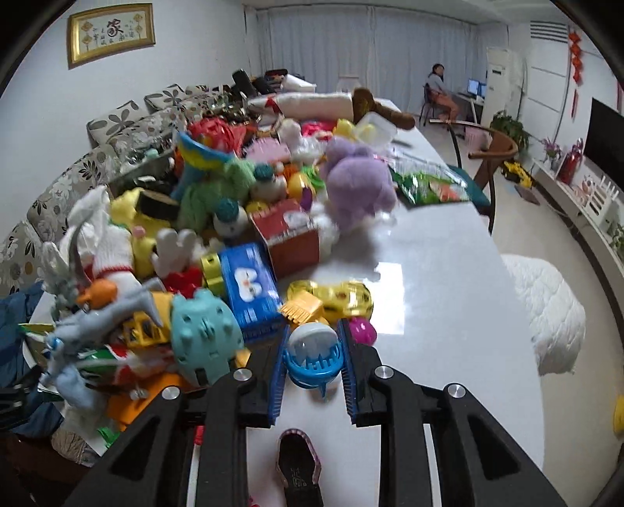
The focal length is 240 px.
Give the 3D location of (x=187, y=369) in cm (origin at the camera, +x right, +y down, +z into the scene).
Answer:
(-8.7, 6.9, 13.8)

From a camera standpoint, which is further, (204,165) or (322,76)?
(322,76)

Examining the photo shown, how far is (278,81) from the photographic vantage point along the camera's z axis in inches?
97.76

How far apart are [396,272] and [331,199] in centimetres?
10.2

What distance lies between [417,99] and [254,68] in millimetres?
3103

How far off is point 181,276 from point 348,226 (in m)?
0.172

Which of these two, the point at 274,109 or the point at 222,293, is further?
the point at 274,109

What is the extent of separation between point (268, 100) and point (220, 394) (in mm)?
650

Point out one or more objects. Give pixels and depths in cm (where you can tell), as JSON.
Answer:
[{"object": "table", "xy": [449, 281], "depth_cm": 22.5}, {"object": "red box", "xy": [289, 234], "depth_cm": 20.5}, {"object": "teal toy", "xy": [205, 332], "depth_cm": 14.2}, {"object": "white cushion", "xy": [546, 308]}, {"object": "purple plush", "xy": [359, 183], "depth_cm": 22.3}, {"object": "blue box", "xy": [252, 289], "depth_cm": 19.2}]

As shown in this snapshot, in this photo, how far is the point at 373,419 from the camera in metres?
0.064

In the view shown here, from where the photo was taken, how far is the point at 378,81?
3.371m

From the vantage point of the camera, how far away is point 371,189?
0.221m

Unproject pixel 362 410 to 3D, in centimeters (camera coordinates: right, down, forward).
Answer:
(1.5, 4.4, 6.5)

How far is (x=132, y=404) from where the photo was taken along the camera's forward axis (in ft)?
0.427

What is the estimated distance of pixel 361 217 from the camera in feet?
0.808

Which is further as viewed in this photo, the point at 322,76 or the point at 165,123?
the point at 322,76

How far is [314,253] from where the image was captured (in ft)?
0.774

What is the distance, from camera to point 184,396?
66mm
